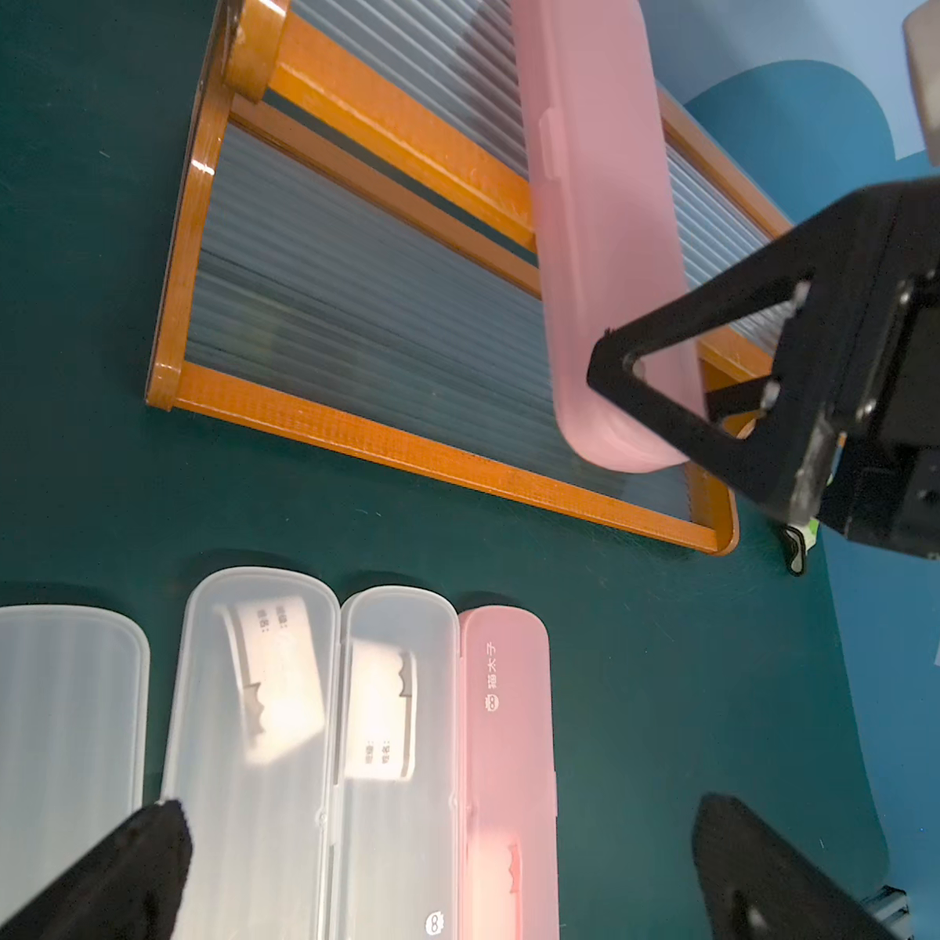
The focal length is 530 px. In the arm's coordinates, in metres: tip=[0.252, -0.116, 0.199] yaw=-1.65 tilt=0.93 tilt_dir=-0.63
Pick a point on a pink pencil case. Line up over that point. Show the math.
Pink pencil case: pixel (596, 148)
Where the gripper would land: (219, 715)
Gap right in the picture ≈ 0.066 m
Gap up in the picture ≈ 0.184 m
Picture right, in the arm's axes = (cos(yaw), sin(yaw)) = (cos(-1.65), sin(-1.65)) = (-0.079, -0.997)
Picture up, in the arm's axes = (-sin(yaw), cos(yaw)) = (0.997, -0.079)
Move = gap right * picture right + gap up * picture up = 0.066 * (-0.079, -0.997) + 0.184 * (0.997, -0.079) = (0.178, -0.080) m
Goal = tip + move = (0.252, -0.116) + (0.178, -0.080) = (0.430, -0.196) m
Distance to move = sqrt(0.178^2 + (-0.080)^2) = 0.195 m
Lined up before the move (within 0.02 m)? 0.195 >= 0.02, so no
